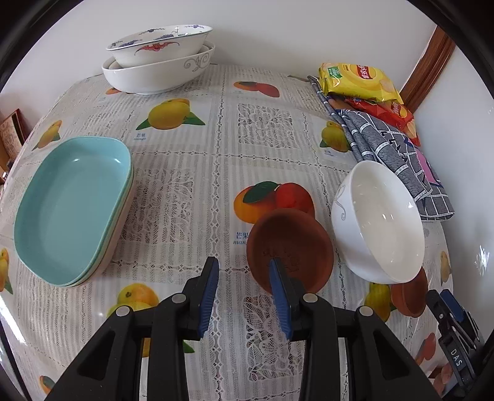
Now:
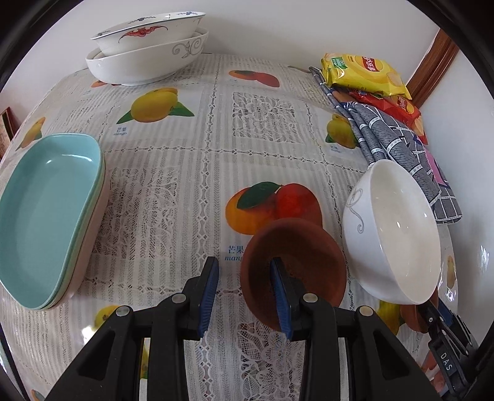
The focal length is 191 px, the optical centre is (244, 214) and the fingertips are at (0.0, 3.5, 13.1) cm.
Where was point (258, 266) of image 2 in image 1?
[260, 249]
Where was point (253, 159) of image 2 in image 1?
[256, 162]
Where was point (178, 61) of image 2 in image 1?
[189, 74]
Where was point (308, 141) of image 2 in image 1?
[304, 146]
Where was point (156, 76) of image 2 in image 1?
[169, 87]
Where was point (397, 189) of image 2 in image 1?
[379, 185]
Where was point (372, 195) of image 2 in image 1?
[354, 189]
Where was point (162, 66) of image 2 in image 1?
[174, 78]
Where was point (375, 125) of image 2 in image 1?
[365, 130]
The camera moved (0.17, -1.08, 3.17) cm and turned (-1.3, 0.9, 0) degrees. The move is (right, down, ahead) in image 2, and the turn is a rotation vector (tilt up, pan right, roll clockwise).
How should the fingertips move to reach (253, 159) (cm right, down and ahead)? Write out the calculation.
Match in image 1: (256, 162)
Lens distortion: small
Corrected for the turn = (256, 162) rotated by (1.3, -0.9, 0) degrees = (253, 157)
Parallax in y = 157 - 159 = -2 px, too small to triangulate
Depth by eye ≈ 17.1 cm
Right of the camera ≈ 0.9 cm
Down from the camera ≈ -5.2 cm
Offset = (right, down, depth) - fingertips = (0.9, -5.2, 17.1) - (0.0, 3.5, 13.1) = (0.9, -8.7, 4.0) cm
Would closing now pinch that exact spot? no
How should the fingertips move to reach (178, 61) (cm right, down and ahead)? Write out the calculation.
Match in image 1: (189, 74)
Lens distortion: too large to triangulate
Depth by eye ≈ 17.6 cm
Right of the camera ≈ -8.5 cm
Down from the camera ≈ -20.0 cm
Offset = (right, down, depth) - fingertips = (-8.5, -20.0, 17.6) - (0.0, 3.5, 13.1) = (-8.5, -23.5, 4.5) cm
Would closing now pinch that exact spot? no
